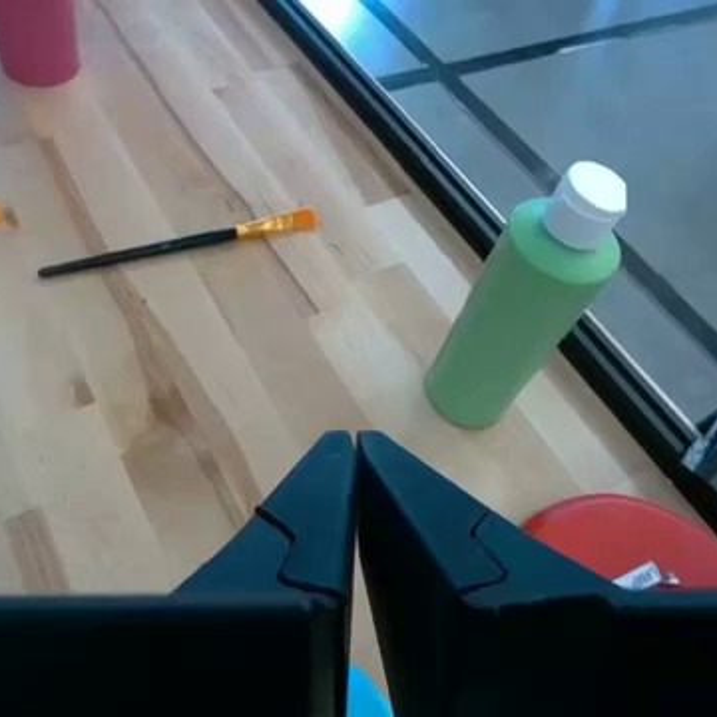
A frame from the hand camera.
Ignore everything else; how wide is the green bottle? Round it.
~5 centimeters
